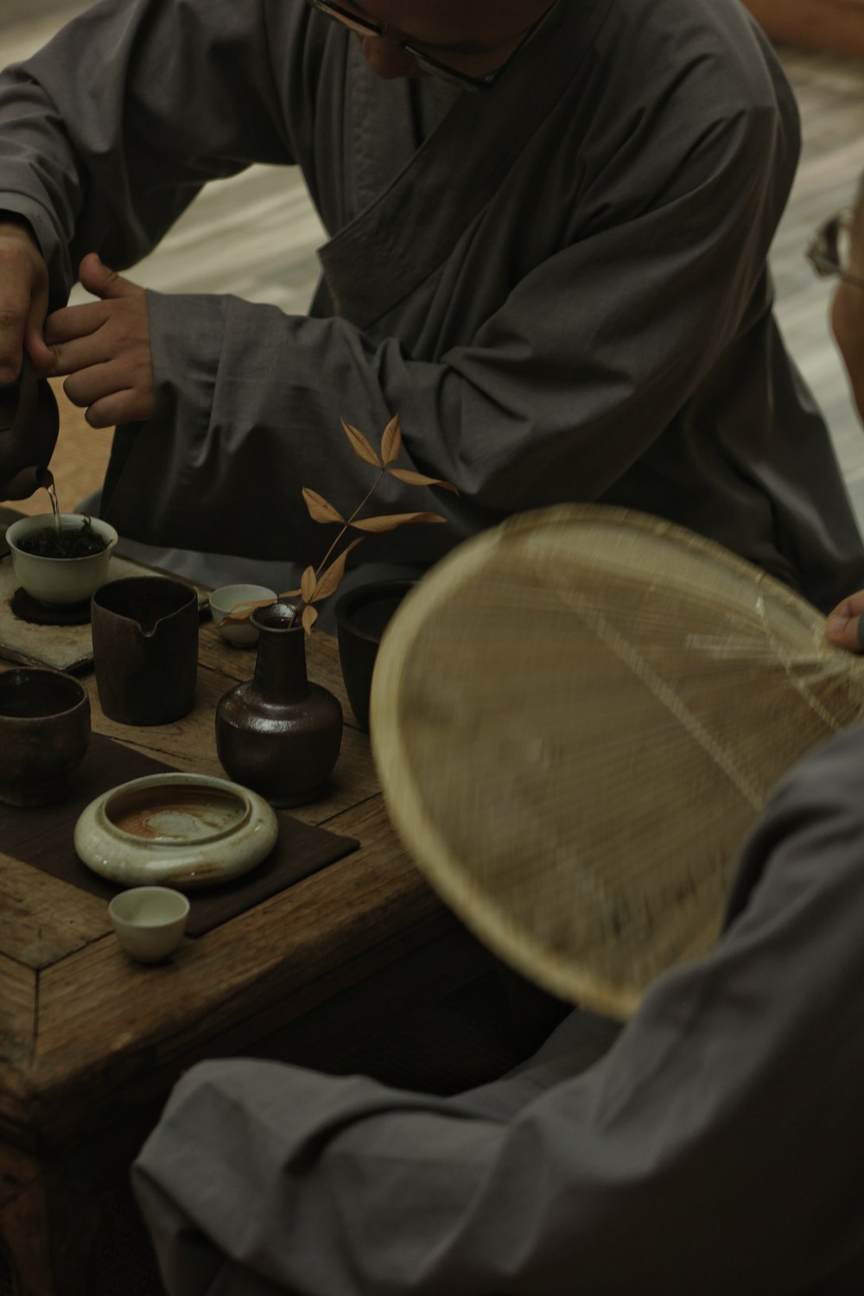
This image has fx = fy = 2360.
Along the viewing direction, how far away is the spot at (99,874)? Round it. Answer: It's 5 feet away.
the dark tea bowl @ (365,637) further than 8.1 feet from cam
(yes/no) Answer: no
For my depth test, please say which of the dark clay pitcher @ (145,650) and the small white cup @ (149,922) is the farther object. Answer: It would be the dark clay pitcher.
depth of the dark ceramic vase
Round it. Answer: Roughly 6 feet.
how far is it the small white cup @ (149,922) to the dark clay pitcher @ (145,650)
Round it. Answer: I'd say 1 foot.
What is the distance between the dark tea bowl @ (365,637) and the spot at (486,846), measured point to point? Round it. Answer: It comes to 1 foot.
